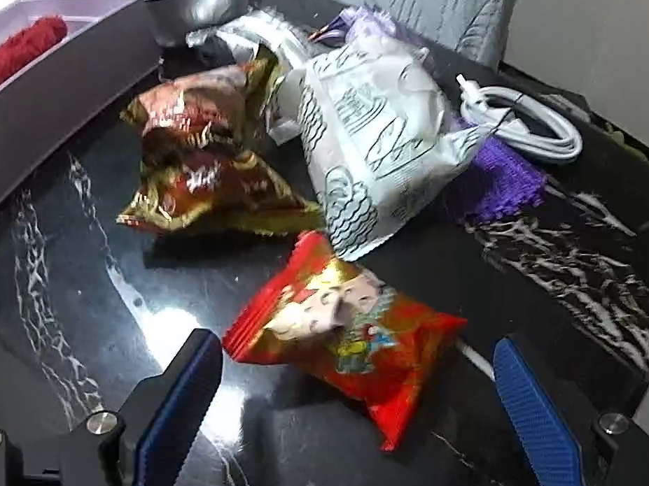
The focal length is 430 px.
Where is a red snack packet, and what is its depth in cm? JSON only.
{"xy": [326, 316], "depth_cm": 11.6}
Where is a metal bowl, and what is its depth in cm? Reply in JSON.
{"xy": [178, 13], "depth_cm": 25.9}
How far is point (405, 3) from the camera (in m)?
0.432
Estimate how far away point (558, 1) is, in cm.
126.2
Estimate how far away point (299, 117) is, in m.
0.189
